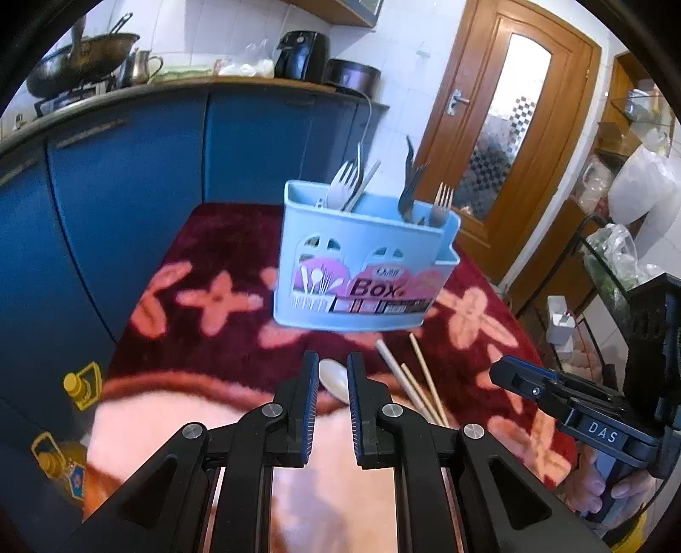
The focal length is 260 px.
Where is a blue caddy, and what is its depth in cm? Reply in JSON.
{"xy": [361, 263], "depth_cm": 23.8}
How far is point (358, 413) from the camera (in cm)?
7.9
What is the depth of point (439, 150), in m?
1.314
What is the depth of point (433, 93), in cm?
112.0
